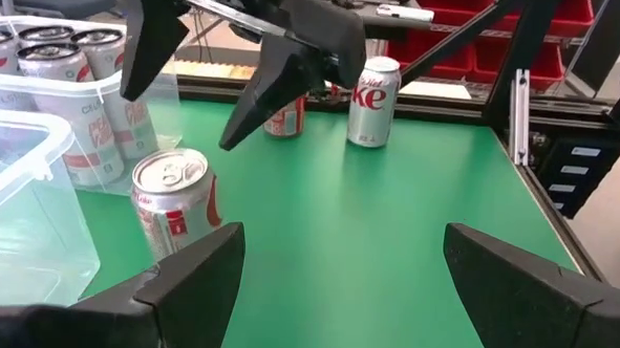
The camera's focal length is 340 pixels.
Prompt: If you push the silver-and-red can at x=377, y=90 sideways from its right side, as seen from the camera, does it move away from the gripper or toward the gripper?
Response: toward the gripper

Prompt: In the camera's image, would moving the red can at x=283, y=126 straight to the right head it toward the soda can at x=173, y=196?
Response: no

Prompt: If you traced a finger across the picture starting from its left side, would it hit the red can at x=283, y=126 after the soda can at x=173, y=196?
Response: yes

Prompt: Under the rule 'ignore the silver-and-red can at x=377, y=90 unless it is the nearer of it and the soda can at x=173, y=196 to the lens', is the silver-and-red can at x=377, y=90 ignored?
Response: yes

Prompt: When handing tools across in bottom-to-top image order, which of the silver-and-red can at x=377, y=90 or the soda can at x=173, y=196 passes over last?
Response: the silver-and-red can

